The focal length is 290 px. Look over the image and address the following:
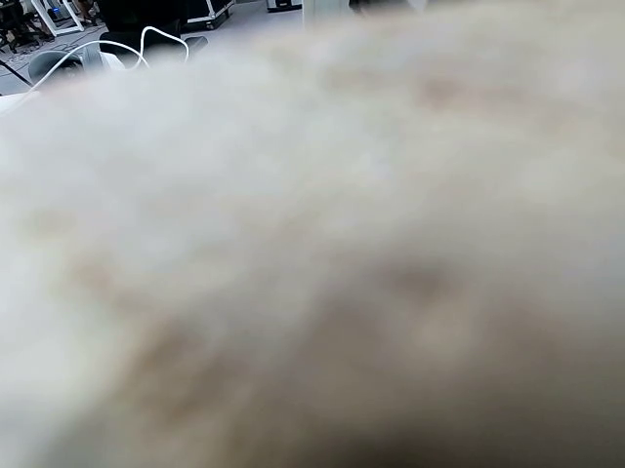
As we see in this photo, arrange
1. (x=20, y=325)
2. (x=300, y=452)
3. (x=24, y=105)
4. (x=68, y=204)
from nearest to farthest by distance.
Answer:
(x=300, y=452) → (x=20, y=325) → (x=68, y=204) → (x=24, y=105)

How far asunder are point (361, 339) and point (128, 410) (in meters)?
0.060

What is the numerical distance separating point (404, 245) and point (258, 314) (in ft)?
0.159

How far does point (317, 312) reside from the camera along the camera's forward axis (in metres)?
0.081

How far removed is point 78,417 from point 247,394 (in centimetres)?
4.4

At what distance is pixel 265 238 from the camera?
3.92 inches

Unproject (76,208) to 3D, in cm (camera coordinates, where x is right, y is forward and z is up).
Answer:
(-10.1, 12.3, 2.0)

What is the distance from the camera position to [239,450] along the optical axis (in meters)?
0.064

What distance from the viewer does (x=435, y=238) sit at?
91 mm

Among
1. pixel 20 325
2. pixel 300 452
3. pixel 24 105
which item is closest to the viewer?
pixel 300 452

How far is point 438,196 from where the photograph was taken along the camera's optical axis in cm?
10.1

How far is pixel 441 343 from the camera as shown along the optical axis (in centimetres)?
7.2

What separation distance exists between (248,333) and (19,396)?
0.213ft

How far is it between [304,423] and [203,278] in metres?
0.052

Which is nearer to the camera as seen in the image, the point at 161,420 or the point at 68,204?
the point at 161,420

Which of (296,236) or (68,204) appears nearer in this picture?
(296,236)

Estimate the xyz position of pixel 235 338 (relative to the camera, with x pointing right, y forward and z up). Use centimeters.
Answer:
(-2.2, 7.9, -2.2)

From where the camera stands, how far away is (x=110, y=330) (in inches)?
3.42

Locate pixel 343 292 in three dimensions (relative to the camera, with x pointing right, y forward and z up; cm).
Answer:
(0.7, 8.4, -1.0)

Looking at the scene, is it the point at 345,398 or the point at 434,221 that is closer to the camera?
the point at 345,398

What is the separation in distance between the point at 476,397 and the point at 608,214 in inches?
2.91

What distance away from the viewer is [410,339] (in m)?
0.073

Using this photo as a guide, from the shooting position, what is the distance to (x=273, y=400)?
69 millimetres
